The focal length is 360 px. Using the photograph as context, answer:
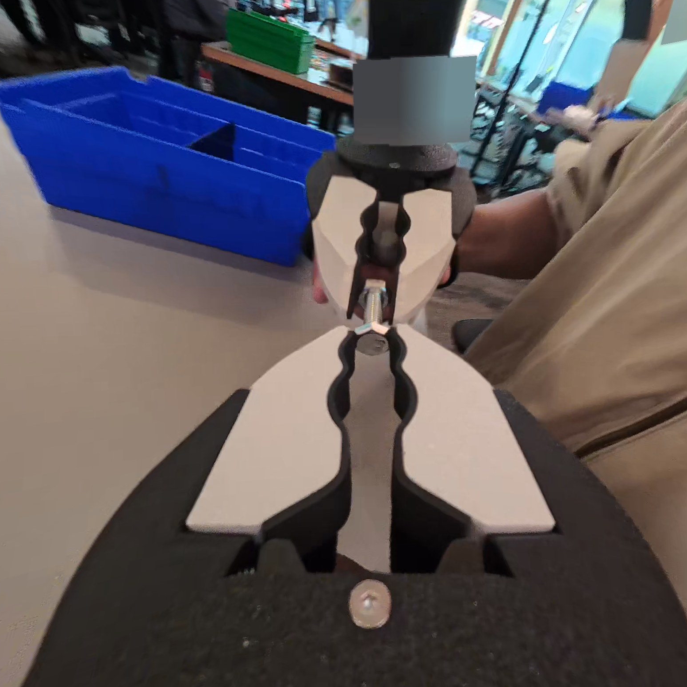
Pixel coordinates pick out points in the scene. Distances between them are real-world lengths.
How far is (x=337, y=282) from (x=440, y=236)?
0.187ft

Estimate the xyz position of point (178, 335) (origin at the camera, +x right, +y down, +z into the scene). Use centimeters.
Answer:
(-13.7, -0.6, 31.5)

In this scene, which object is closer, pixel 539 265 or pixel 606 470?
pixel 606 470

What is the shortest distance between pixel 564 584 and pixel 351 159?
0.210m

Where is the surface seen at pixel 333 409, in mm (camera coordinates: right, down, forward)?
(-2, 17, 89)

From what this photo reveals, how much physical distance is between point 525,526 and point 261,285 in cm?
36.6

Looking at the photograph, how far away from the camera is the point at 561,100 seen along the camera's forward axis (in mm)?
2538

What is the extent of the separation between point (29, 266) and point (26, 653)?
0.986 feet

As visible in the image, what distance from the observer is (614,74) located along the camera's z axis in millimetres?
1856

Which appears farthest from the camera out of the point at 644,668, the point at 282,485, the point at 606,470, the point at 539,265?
the point at 539,265

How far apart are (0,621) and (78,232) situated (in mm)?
343

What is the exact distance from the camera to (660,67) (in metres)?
3.433

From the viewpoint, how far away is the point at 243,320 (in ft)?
1.135

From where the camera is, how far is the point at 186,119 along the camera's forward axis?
0.517 metres

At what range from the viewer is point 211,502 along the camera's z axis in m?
0.068

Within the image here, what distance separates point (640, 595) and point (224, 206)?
41.2cm

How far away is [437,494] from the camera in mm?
65

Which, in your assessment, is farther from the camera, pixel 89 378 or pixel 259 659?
pixel 89 378

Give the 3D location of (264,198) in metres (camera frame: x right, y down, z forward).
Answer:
(-0.077, -0.143, 0.369)

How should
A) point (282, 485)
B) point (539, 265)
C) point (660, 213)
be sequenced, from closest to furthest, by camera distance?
point (282, 485) < point (660, 213) < point (539, 265)

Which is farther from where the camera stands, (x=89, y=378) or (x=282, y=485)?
(x=89, y=378)

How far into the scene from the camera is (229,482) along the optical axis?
0.234 feet

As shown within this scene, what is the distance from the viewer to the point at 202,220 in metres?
0.399
